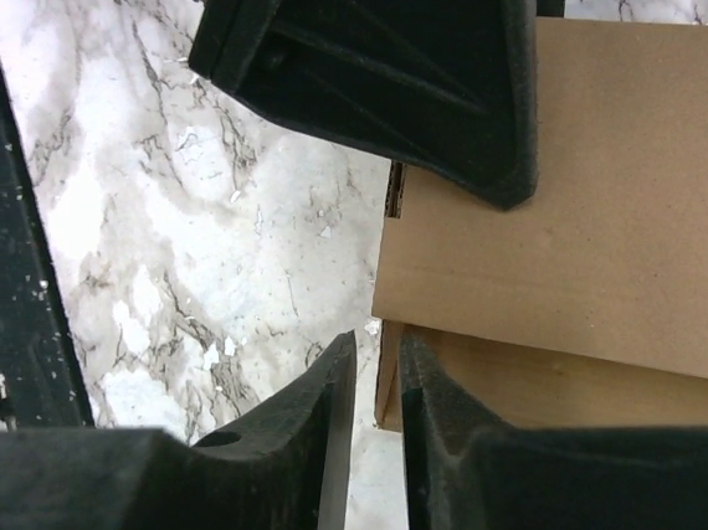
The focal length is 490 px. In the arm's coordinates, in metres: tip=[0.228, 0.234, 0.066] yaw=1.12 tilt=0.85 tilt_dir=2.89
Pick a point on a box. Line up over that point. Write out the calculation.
Box: at (625, 299)
Spot straight below the gripper: (390, 333)
Gap right in the picture ≈ 0.070 m
Gap up in the picture ≈ 0.015 m
Picture right, in the arm's axes = (cos(yaw), sin(yaw)) = (cos(1.12), sin(1.12)) = (0.436, 0.900)
Picture up, in the arm's axes = (-sin(yaw), cos(yaw)) = (-0.900, 0.436)
Move = gap right × picture right + gap up × picture up = 0.070 × (0.436, 0.900) + 0.015 × (-0.900, 0.436) = (0.017, 0.070) m
Goal = tip + move = (0.228, 0.234) + (0.017, 0.070) = (0.245, 0.304) m
Length of the move = √(0.017² + 0.070²) = 0.072 m
Already lined up (within 0.02 m)? 0.072 ≥ 0.02, so no
